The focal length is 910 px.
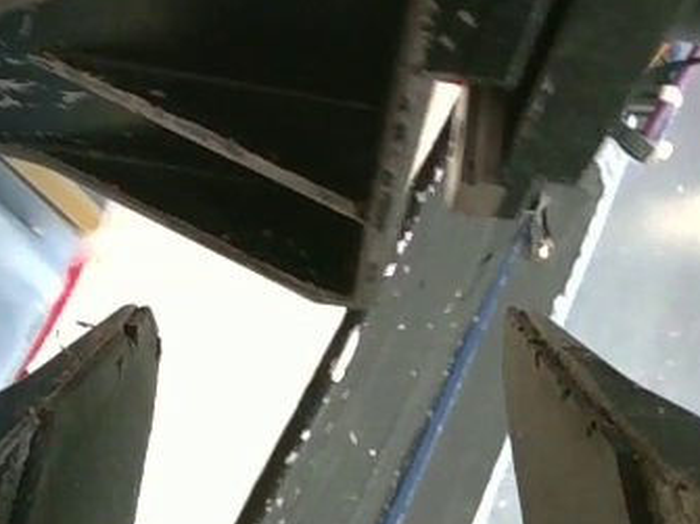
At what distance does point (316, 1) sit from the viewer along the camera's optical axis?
0.320ft

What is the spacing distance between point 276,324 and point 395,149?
166mm

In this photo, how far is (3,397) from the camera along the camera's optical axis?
4.06 inches

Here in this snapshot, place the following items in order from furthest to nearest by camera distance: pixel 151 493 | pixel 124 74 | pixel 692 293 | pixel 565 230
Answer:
pixel 692 293 > pixel 565 230 > pixel 151 493 > pixel 124 74

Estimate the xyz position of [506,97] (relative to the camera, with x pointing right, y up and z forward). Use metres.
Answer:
(0.020, 0.021, 0.115)

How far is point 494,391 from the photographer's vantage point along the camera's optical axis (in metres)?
0.356

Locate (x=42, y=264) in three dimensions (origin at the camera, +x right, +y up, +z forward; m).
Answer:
(-0.058, 0.000, 0.169)

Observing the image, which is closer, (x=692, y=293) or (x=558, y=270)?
(x=558, y=270)

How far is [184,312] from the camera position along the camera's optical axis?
0.225m

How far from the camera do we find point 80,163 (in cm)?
12.9

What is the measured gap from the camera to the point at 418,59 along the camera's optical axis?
7.9cm

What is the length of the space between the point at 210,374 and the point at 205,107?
13.6 cm

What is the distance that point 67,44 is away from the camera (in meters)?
0.110

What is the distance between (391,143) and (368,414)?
212 millimetres

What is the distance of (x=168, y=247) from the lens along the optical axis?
0.711ft

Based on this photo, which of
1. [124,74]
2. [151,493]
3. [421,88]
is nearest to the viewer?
[421,88]

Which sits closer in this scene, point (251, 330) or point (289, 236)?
point (289, 236)

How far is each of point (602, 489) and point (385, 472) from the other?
21.3 cm

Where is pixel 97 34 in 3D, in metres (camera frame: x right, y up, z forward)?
(-0.031, 0.028, 0.107)

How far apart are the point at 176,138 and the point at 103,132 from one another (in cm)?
1.1

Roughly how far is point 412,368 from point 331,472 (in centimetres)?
4.8

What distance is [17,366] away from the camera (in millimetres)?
167

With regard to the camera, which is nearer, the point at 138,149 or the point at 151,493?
the point at 138,149
